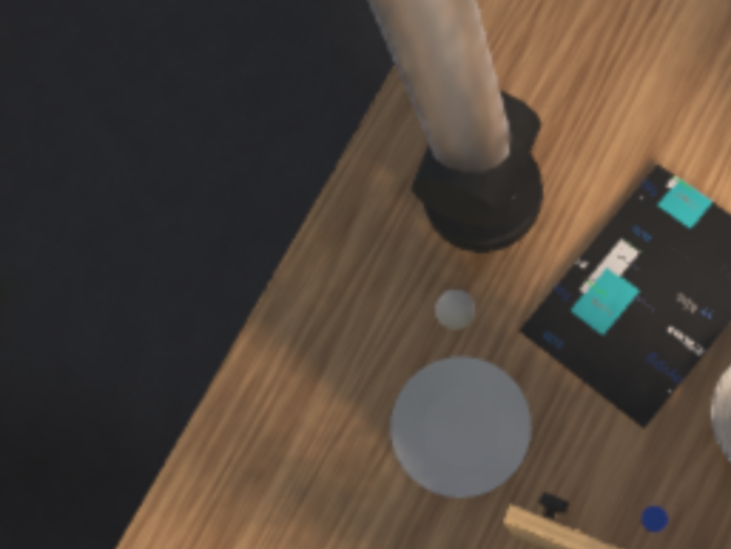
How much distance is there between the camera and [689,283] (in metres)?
1.058

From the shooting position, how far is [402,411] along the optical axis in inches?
42.00

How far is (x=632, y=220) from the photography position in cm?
108.8

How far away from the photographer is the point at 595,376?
1.046 metres

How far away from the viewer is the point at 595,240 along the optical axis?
108.9 cm

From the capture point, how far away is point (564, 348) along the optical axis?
1.060m
